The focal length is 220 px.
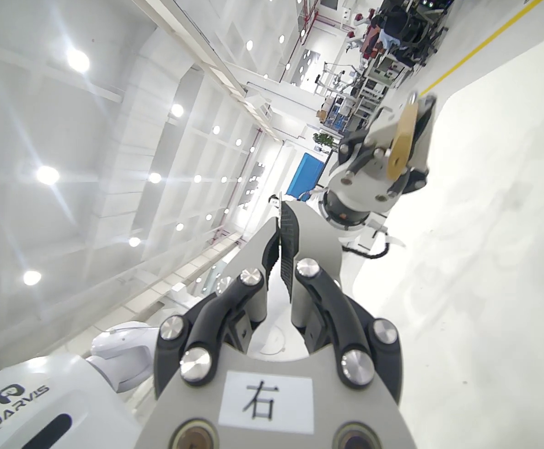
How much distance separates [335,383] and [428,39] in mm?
5422

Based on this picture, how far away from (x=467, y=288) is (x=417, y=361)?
12.6 centimetres

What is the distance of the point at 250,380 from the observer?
6.7 cm

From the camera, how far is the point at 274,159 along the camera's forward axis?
733.2cm

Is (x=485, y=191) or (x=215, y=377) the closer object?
(x=215, y=377)

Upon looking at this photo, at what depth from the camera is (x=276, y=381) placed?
0.067m

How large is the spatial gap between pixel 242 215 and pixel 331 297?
310.42 inches

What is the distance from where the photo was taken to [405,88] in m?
4.297

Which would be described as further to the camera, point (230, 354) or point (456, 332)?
point (456, 332)

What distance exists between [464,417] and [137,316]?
6525mm

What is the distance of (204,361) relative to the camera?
0.226 ft

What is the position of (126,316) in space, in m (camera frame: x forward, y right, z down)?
(5.271, -3.630, 2.289)

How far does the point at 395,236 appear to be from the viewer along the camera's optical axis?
0.538 metres

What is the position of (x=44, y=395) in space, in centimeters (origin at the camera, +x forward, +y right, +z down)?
(28.1, -33.5, 25.4)

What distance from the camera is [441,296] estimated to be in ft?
1.069

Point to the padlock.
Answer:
(401, 141)

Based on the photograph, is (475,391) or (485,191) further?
(485,191)

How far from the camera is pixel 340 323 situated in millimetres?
80
